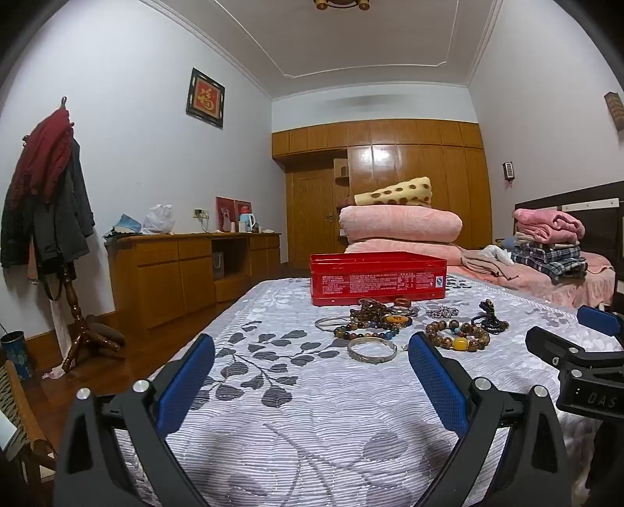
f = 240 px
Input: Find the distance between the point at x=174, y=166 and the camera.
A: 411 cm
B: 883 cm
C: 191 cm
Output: C
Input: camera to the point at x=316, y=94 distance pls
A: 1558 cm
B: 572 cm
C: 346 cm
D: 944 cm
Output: C
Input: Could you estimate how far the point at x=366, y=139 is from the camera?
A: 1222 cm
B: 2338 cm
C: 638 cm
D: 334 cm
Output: D
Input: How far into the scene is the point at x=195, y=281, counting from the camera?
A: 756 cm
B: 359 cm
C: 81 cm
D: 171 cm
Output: D
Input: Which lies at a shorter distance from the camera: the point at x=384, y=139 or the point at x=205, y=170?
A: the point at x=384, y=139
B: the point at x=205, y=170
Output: B
